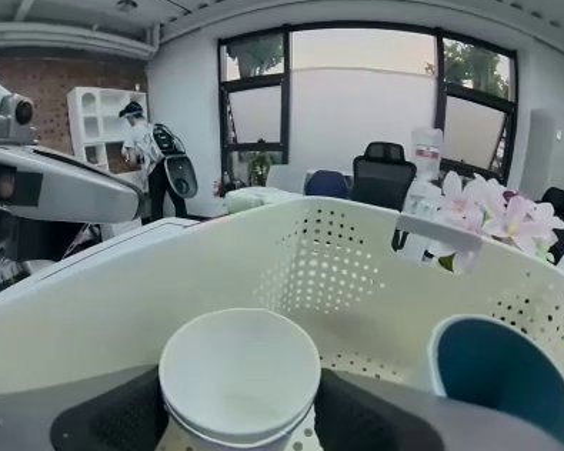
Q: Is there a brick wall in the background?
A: Yes, on the left.
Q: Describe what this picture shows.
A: A gripper holds a white cup over a pale perforated basket with a blue-lined cup beside it, in a room with chairs, windows, flowers and a person in the background.
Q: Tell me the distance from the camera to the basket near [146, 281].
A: Looks like 9 cm.
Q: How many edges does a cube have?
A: Twelve edges
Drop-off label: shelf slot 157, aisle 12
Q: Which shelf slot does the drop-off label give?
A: The label gives shelf slot 157.
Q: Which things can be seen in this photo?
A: A perforated basket, a white cup, a dark blue cup, pink flowers, office chairs, windows, white shelves, a robot arm and a person wearing a backpack.
